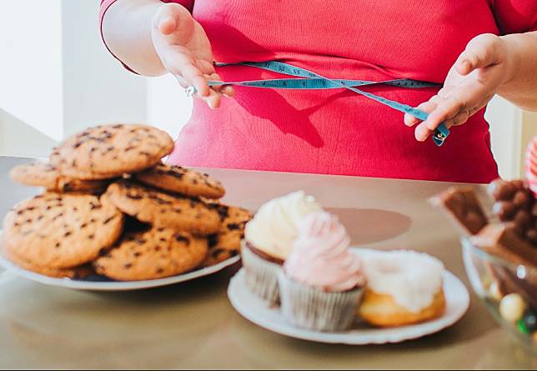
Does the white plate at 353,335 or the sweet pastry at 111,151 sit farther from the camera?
sweet pastry

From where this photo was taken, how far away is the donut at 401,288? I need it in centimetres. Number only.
81.6

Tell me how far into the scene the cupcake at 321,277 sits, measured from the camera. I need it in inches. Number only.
31.3

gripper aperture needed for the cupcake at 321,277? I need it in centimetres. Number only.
6.7

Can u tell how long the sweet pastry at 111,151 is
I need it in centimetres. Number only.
11.4

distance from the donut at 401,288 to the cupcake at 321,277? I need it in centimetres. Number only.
6.9

